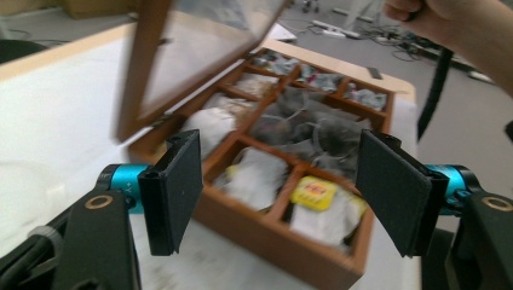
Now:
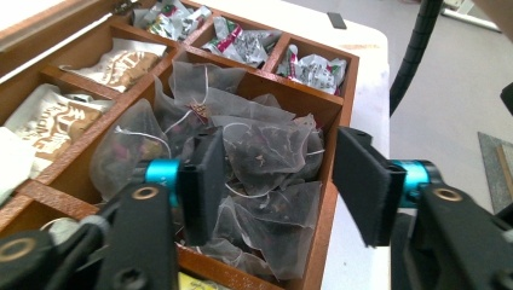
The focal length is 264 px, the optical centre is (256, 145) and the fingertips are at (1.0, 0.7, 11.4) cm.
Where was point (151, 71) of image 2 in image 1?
[273, 90]
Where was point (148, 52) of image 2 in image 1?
[268, 81]
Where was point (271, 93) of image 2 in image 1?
[340, 108]
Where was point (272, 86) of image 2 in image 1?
[341, 104]
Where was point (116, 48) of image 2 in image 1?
[246, 78]
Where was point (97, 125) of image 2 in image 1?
[251, 113]
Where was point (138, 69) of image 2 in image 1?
[264, 89]
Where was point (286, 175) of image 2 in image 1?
[354, 149]
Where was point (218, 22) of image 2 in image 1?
[304, 67]
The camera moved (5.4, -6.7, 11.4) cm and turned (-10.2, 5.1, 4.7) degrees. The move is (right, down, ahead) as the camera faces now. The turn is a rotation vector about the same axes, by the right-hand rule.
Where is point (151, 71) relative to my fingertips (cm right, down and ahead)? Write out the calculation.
Match in image 1: (273, 90)
Lens distortion: small
Corrected for the turn = (273, 90) rotated by (10.2, -5.1, -4.7) degrees = (243, 38)
Shift in x = 243 - 151 = 92 px
Pixels from centre = 243 - 256 = -13 px
Depth = (focal length · move right - pixels from centre · move ahead) / shift = (264 · 5.4 - (-13) · 11.4) / 92 = (1425.6 - (-148.2)) / 92 = 1573.8 / 92 = 17.1 cm
Right of the camera = (x - centre x) · depth / focal length = (151 - 256) · 17.1 / 264 = -6.8 cm
Down from the camera = (y - centre y) · depth / focal length = (71 - 145) · 17.1 / 264 = -4.8 cm
From the fingertips = (right, down, depth) - fingertips = (-6.8, -4.8, 17.1) - (1.0, 0.7, 11.4) = (-7.8, -5.5, 5.7) cm
Between the fingers? no
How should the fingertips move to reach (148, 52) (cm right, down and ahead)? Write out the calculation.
Match in image 1: (268, 81)
Lens distortion: small
Corrected for the turn = (268, 81) rotated by (10.2, -5.1, -4.7) degrees = (237, 29)
Shift in x = 237 - 148 = 89 px
Pixels from centre = 237 - 256 = -19 px
Depth = (focal length · move right - pixels from centre · move ahead) / shift = (264 · 5.4 - (-19) · 11.4) / 89 = (1425.6 - (-216.6)) / 89 = 1642.2 / 89 = 18.5 cm
Right of the camera ≈ -7.7 cm
Down from the camera ≈ -6.6 cm
From the fingertips = (right, down, depth) - fingertips = (-7.7, -6.6, 18.5) - (1.0, 0.7, 11.4) = (-8.7, -7.3, 7.1) cm
Between the fingers? no
